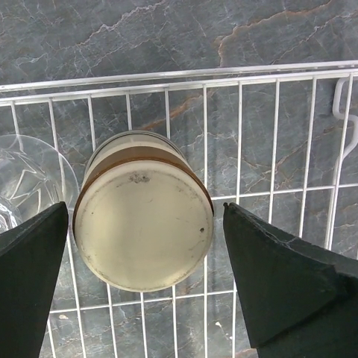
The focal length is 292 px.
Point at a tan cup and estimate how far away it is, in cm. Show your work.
Pixel: (143, 246)
Opposite edges: (80, 195), (212, 232)
Size in the image = √((212 − 80)² + (232 − 195)²) = 137 px
Actual size ≈ 6.3 cm
Distance = focal length × actual size ÷ size in the image = 292 × 6.3 ÷ 137 = 13.4 cm
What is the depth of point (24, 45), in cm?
22.8
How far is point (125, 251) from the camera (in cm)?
13.5
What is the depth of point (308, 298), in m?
0.073
